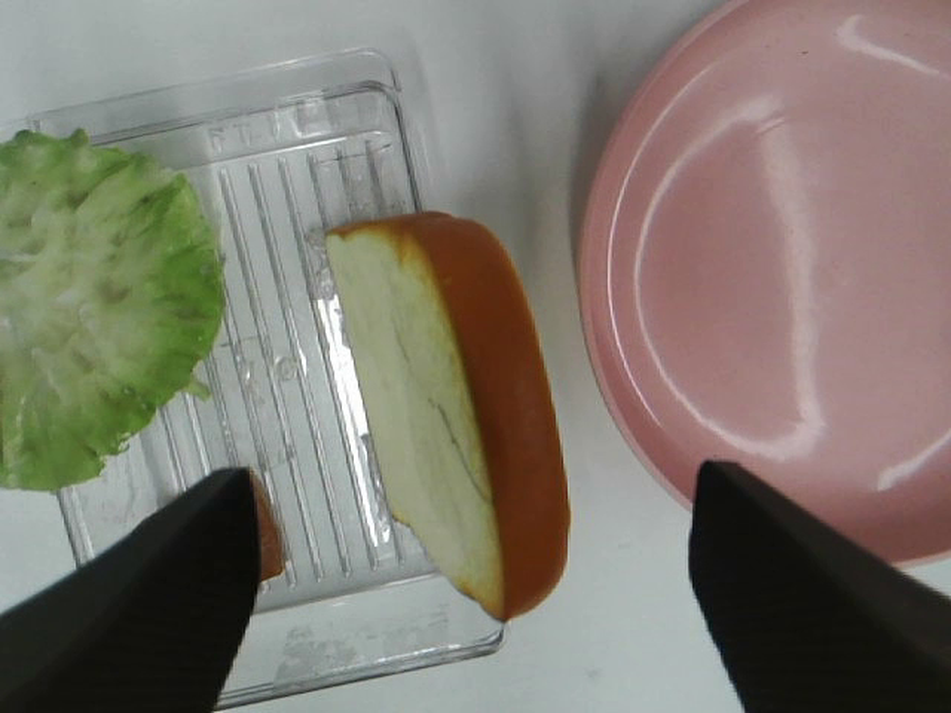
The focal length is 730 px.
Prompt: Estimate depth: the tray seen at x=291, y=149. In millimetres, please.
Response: 273 millimetres

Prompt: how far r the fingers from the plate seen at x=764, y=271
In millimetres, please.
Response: 198 millimetres

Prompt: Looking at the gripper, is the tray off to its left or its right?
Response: left

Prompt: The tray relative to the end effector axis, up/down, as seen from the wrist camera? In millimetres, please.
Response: 36 millimetres up

